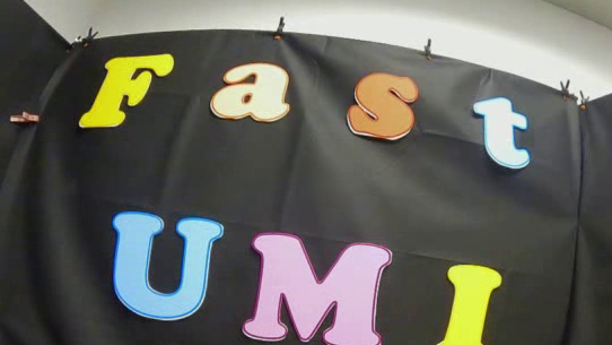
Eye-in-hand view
distance camera the spot at pixel (76,303)

85.2 centimeters

Less than 180 centimeters between the lens and the spot at pixel (448,198)?

yes

What's the camera depth reading for the spot at pixel (393,62)?

127.0 centimeters

I want to know how far the spot at pixel (173,281) is from the camera.

92.8 centimeters

Can you tell how far the spot at pixel (543,163) is from the camera?

106.0 centimeters

The spot at pixel (543,163) from the spot at pixel (76,303), distance?

158.1 centimeters

